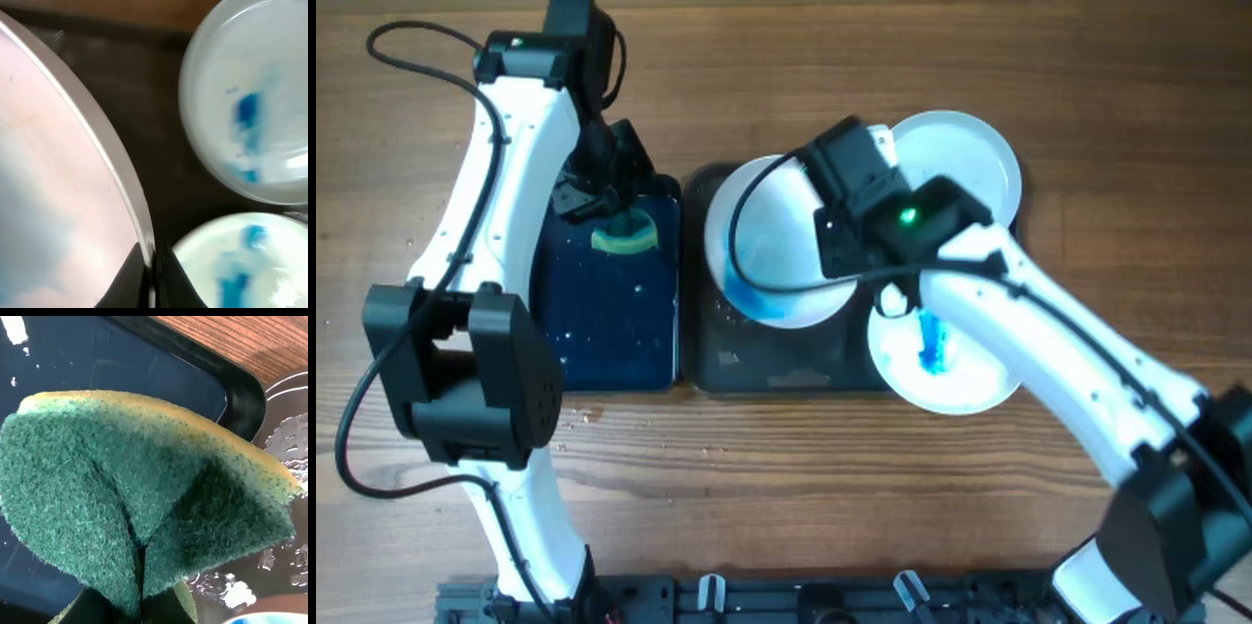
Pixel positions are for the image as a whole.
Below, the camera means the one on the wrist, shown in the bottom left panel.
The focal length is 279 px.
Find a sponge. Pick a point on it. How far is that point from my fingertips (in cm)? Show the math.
Where the fingertips would meet: pixel (127, 569), depth ~ 9.5 cm
Sponge: pixel (138, 504), depth ~ 6.9 cm
Forward = object depth - fingertip depth = 6.9 - 9.5 = -2.6 cm
Right of the fingertips ~ 0.3 cm
Down from the fingertips ~ -2.5 cm
Distance = sqrt(forward**2 + right**2 + down**2) = sqrt((-2.6)**2 + 0.3**2 + (-2.5)**2) = 3.6 cm
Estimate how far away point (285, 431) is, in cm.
19.6
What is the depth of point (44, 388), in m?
0.180
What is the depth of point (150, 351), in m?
0.173
